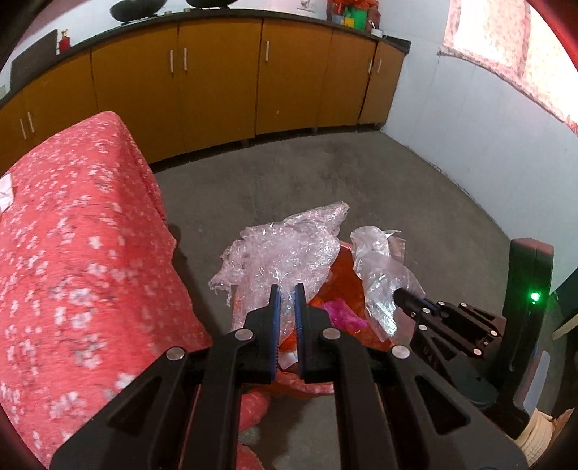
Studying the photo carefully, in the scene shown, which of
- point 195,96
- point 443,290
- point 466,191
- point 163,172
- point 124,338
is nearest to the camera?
point 124,338

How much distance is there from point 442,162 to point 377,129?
2.114 feet

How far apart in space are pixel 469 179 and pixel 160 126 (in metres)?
1.89

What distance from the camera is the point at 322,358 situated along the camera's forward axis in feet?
0.22

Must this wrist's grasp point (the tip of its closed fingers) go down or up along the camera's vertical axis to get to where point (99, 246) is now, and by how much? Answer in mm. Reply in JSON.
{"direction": "up", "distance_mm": 28}

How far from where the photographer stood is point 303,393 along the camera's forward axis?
0.26 metres

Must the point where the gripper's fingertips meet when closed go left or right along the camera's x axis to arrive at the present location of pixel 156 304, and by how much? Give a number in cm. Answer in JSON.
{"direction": "left", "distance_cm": 11.2}

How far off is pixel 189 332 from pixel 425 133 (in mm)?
1808

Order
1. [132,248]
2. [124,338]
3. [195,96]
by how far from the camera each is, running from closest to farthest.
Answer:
[124,338], [132,248], [195,96]

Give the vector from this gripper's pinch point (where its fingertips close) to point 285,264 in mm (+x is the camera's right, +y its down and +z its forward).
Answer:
(-2, -16, 11)

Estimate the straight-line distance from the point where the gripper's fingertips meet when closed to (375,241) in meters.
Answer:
0.17

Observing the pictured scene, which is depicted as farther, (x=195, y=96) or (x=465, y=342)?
(x=195, y=96)

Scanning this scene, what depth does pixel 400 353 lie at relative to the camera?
2.40 inches

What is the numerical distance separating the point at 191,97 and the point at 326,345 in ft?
3.52

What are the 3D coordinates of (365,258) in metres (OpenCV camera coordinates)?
(0.092, 0.028, 0.254)

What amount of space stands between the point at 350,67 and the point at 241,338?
150.5cm

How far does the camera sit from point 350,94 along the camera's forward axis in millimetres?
1216

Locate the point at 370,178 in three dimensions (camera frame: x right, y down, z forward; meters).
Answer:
(0.437, -0.302, 1.098)

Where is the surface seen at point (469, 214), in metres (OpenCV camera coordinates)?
(1.122, -0.128, 1.038)

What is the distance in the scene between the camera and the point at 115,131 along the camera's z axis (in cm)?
24.4

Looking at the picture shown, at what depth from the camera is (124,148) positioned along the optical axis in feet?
0.88

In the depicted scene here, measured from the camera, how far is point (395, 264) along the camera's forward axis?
22.5cm

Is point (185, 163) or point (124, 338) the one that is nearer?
point (124, 338)

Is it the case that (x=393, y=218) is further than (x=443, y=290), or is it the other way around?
(x=393, y=218)

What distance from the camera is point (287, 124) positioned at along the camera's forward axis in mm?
1193

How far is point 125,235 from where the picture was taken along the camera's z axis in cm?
14.4

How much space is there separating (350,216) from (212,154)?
784 mm
